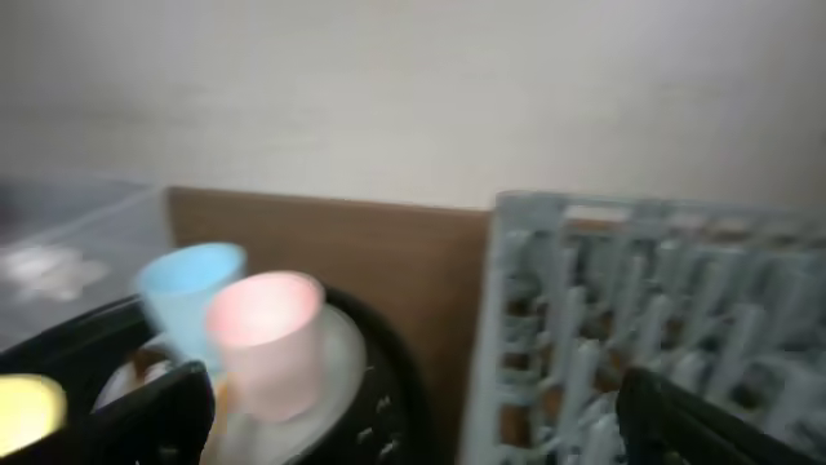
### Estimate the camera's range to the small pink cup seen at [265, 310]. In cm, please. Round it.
31 centimetres.

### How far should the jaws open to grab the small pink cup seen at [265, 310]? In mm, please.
64 millimetres.

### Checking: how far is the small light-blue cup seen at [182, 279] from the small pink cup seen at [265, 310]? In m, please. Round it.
0.09 metres.

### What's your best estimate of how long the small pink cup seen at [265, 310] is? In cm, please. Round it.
10 centimetres.

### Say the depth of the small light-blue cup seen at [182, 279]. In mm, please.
347 millimetres.

